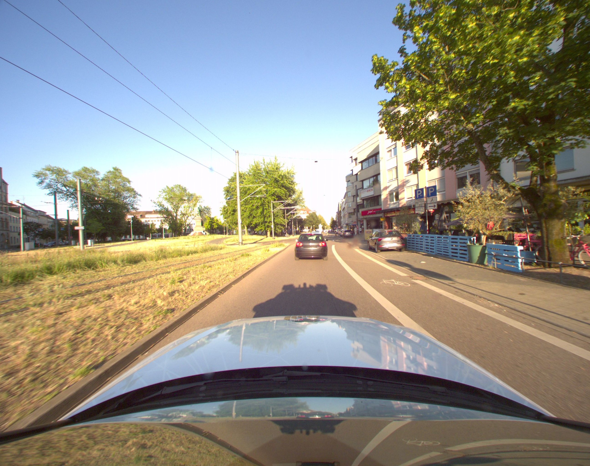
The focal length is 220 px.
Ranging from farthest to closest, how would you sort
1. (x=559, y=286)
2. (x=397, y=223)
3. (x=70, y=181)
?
1. (x=70, y=181)
2. (x=397, y=223)
3. (x=559, y=286)

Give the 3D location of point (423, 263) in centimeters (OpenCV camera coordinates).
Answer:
(523, 133, 929)

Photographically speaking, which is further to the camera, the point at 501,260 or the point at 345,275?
the point at 501,260

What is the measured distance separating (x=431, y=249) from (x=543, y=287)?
6573mm

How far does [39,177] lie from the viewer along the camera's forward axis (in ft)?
164

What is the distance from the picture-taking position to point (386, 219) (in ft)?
99.8

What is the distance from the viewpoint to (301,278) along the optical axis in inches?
280

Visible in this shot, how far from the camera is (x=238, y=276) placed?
278 inches

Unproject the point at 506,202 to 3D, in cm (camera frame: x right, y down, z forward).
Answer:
(731, -101, 778)

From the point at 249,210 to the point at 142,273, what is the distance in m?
36.4

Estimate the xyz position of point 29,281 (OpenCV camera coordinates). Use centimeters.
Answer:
(-902, 163, 738)

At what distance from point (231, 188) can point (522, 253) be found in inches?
2026

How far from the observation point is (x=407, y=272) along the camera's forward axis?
313 inches

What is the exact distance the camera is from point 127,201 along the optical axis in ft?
220

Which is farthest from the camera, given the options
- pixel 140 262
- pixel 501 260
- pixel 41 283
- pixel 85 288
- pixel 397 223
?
pixel 397 223

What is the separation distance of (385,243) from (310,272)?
6.96 meters

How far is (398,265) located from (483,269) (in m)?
2.79

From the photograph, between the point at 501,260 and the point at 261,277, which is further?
the point at 501,260

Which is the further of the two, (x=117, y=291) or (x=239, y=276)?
(x=239, y=276)

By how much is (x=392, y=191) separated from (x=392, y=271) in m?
24.2

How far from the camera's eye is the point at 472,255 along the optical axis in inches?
331

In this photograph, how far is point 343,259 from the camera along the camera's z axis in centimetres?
1175

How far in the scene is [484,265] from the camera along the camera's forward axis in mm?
7855
